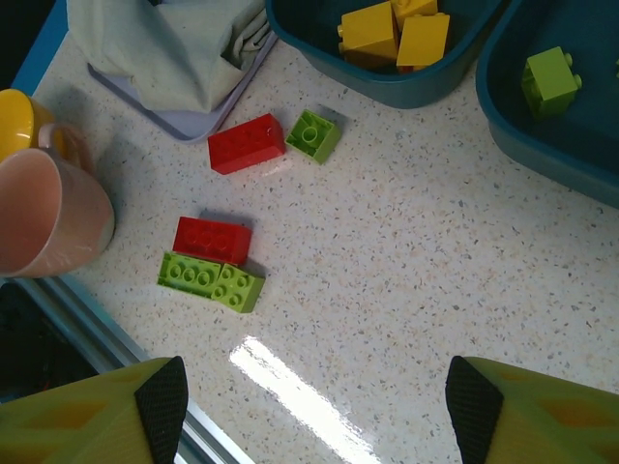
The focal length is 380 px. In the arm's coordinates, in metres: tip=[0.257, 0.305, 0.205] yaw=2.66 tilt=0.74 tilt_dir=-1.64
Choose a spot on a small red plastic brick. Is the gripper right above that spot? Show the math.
Small red plastic brick: pixel (254, 142)
Where the gripper would land: (409, 336)
Offset right in the image ≈ -0.116 m
Offset up in the image ≈ 0.159 m
Image right, in the arm's axes = (cos(yaw), sin(yaw)) = (cos(2.66), sin(2.66)) = (-0.886, 0.463)
Image up, in the arm's axes = (-sin(yaw), cos(yaw)) = (-0.463, -0.886)
Move = offset right * image right + offset up * image up = -0.116 * (-0.886, 0.463) + 0.159 * (-0.463, -0.886) = (0.029, -0.195) m
Goal = tip + move = (0.257, 0.305) + (0.029, -0.195) = (0.286, 0.110) m
Distance to move = sqrt(0.029^2 + (-0.195)^2) = 0.197 m
Lined up (within 0.02 m)? 0.197 >= 0.02, so no
